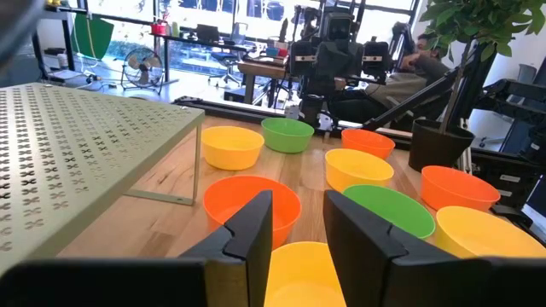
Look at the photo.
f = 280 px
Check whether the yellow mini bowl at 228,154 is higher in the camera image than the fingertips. yes
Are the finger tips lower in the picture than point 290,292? no
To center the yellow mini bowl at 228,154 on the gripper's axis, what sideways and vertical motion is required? left by 91 mm / down by 103 mm
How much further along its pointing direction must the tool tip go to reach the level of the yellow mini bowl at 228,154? 347 mm
